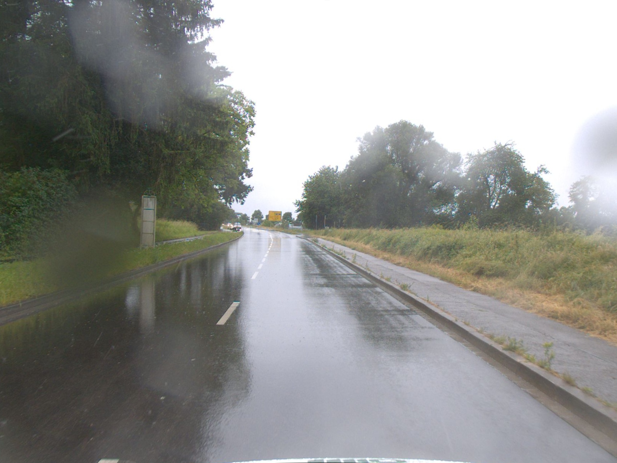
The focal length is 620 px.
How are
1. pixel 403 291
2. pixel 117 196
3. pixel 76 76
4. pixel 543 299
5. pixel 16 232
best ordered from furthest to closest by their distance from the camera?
1. pixel 117 196
2. pixel 76 76
3. pixel 16 232
4. pixel 403 291
5. pixel 543 299

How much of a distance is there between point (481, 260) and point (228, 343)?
457 inches

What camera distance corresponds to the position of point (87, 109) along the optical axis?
25192 mm

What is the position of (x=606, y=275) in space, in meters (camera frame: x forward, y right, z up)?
(12.17, 5.88, -0.83)

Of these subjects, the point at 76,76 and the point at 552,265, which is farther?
the point at 76,76

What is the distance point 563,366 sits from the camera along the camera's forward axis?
6421mm

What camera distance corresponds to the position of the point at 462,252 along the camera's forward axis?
850 inches

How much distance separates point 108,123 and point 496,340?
21.7 meters

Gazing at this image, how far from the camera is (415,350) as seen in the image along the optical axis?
787cm

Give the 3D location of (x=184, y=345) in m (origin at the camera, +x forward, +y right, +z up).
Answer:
(8.07, -1.60, -1.40)

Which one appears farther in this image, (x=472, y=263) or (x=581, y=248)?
(x=472, y=263)

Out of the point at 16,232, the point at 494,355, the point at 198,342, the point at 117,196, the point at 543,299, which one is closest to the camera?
the point at 494,355

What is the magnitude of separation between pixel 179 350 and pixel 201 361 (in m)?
0.67

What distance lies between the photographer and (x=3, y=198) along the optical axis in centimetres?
2130

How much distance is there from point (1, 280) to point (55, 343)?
12244 millimetres

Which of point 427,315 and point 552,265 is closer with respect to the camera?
point 427,315

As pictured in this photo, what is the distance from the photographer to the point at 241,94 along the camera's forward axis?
4354 cm

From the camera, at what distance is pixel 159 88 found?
26353 mm

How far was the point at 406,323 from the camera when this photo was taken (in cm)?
1039

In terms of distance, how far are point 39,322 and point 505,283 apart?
34.9ft

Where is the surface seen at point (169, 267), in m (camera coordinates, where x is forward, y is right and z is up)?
(25.83, -5.74, -1.42)

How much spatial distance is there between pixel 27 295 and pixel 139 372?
6.32 m

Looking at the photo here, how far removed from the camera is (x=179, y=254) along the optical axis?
93.2 ft
